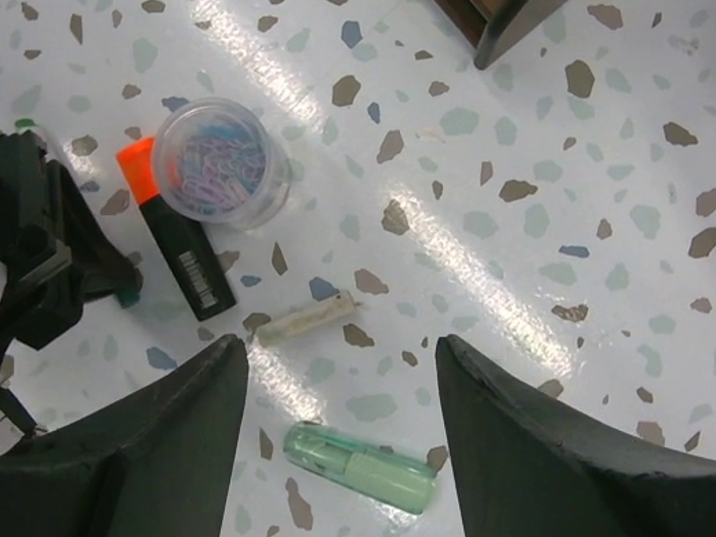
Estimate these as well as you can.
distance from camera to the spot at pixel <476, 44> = 30.2 cm.
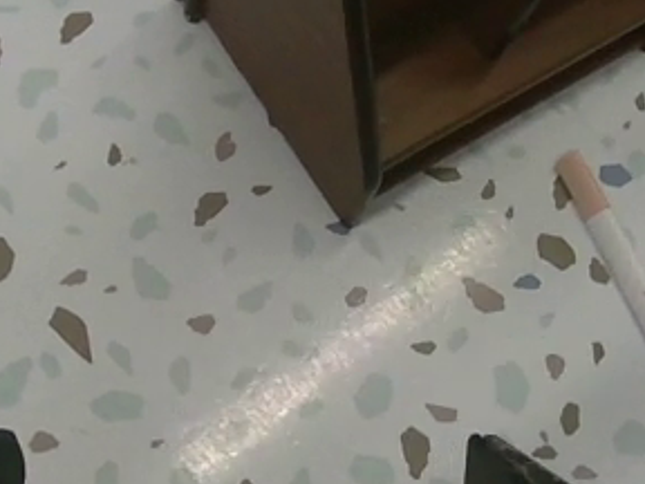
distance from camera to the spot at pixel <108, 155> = 38.0 cm.
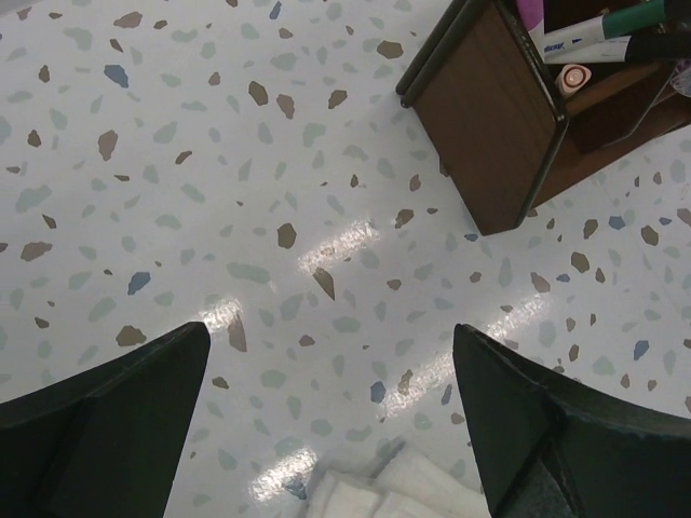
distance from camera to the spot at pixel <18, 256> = 28.8 cm.
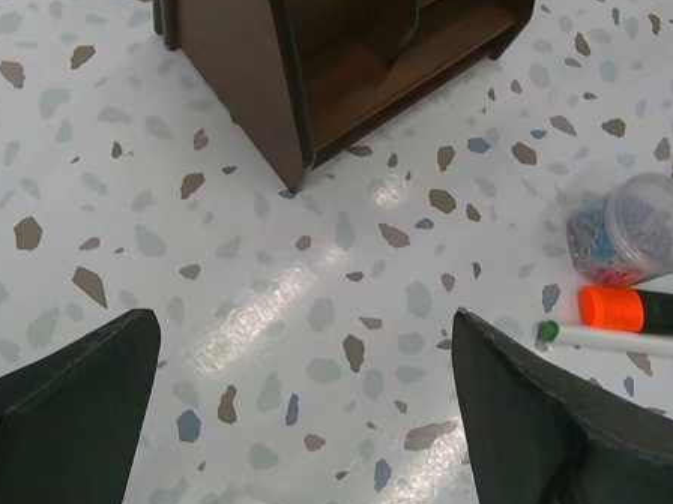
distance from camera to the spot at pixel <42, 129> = 33.3 cm.
